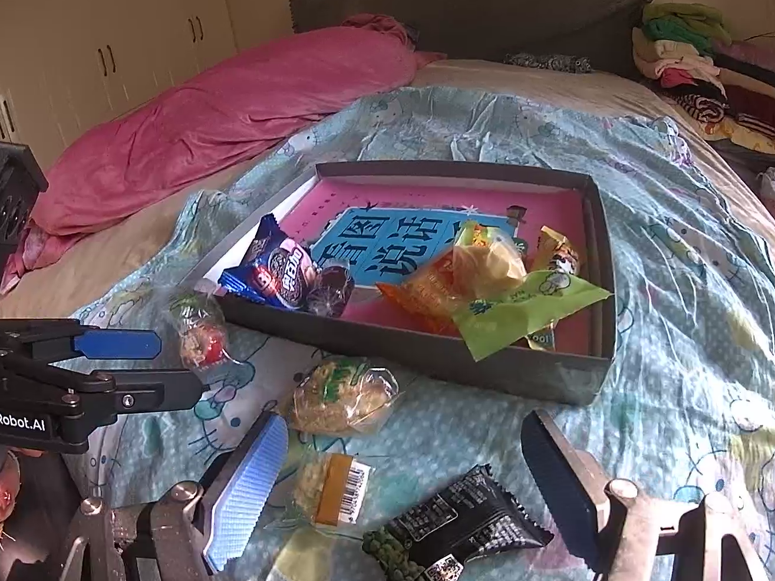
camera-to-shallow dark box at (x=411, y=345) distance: 7.3 inches.
